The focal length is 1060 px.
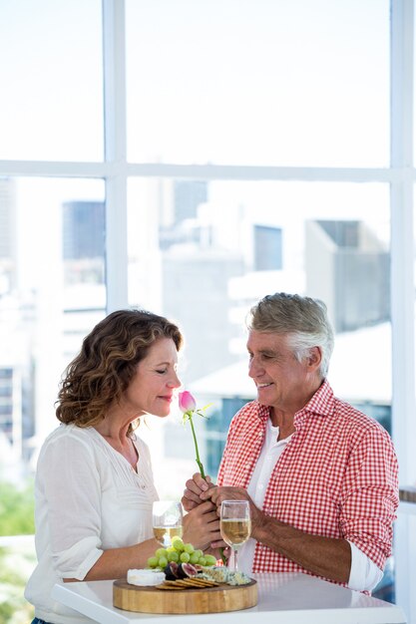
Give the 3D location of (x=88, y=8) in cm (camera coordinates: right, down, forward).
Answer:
(-50, -127, 445)

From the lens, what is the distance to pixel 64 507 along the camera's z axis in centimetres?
290

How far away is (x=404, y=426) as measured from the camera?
475 cm

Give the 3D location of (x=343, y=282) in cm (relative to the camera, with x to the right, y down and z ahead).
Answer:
(60, -13, 472)

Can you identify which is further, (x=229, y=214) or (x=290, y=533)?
(x=229, y=214)

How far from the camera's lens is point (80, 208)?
4461 mm

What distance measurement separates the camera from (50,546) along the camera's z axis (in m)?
2.97

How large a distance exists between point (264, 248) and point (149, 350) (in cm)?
158

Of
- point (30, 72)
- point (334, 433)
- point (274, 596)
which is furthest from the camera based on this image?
point (30, 72)

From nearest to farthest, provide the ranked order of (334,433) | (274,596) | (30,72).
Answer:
(274,596) < (334,433) < (30,72)

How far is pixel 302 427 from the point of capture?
3270 mm

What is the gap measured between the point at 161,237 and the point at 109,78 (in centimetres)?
70

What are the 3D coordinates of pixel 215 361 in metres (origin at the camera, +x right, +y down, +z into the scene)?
(0.03, 0.22, 4.64)

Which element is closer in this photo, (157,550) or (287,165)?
(157,550)

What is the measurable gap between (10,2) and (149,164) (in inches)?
34.2

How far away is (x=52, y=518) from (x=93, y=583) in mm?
235

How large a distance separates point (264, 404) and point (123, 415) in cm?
45

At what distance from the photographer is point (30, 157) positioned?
439 cm

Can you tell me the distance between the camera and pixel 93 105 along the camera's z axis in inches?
175

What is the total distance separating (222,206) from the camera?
15.3 ft

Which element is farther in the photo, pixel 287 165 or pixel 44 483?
pixel 287 165

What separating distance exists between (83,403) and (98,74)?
73.0 inches

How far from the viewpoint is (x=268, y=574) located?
116 inches
